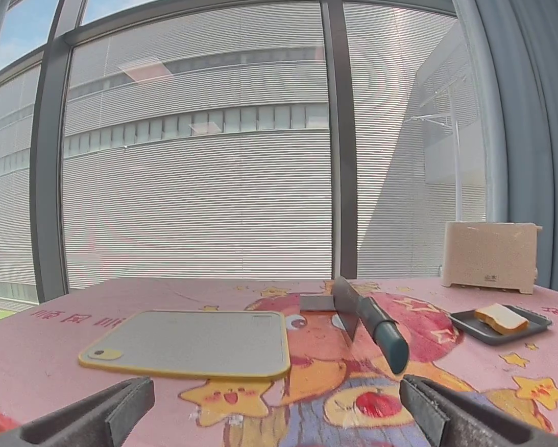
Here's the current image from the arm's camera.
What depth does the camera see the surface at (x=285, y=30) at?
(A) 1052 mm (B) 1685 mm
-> A
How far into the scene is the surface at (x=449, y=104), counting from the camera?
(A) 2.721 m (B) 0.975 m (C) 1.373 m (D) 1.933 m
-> B
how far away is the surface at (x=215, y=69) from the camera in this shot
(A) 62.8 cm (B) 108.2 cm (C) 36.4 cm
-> B
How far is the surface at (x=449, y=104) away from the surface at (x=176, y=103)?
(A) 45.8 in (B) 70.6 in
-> A
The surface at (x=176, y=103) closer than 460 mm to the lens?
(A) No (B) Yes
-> A
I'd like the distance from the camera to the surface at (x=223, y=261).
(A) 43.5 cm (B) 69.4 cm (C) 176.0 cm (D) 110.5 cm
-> D
